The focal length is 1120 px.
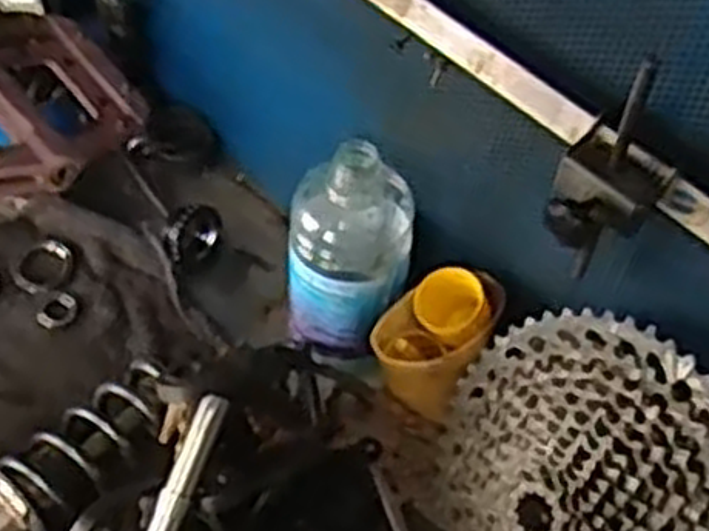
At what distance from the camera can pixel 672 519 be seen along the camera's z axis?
0.545m

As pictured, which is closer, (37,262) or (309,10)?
(309,10)

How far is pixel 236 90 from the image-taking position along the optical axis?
78.3 centimetres

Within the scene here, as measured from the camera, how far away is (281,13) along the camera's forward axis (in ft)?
2.265

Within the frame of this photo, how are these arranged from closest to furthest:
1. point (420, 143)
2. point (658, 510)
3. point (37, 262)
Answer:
point (658, 510), point (420, 143), point (37, 262)

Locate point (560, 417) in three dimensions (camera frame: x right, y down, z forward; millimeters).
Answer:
(106, 79, 585)

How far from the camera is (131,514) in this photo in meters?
0.631

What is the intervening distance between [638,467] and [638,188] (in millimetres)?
139

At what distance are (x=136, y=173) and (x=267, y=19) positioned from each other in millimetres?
174

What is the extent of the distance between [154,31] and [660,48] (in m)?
0.411

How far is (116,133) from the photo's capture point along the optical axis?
19.73 inches

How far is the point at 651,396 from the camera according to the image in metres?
0.559

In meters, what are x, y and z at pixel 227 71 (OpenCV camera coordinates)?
(-0.089, -0.136, 0.778)

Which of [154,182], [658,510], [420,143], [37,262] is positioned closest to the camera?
[658,510]

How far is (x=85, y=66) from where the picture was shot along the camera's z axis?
1.729 feet

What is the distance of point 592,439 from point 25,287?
1.309ft

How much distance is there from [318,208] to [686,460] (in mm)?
244

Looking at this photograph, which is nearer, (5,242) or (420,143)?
(420,143)

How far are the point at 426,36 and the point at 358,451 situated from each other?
0.262 meters

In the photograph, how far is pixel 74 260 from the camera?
767 millimetres

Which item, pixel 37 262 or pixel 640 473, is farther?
pixel 37 262

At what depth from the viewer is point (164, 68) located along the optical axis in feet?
2.681

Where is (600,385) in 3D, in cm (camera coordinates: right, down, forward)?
(12.5, 6.1, 57.7)
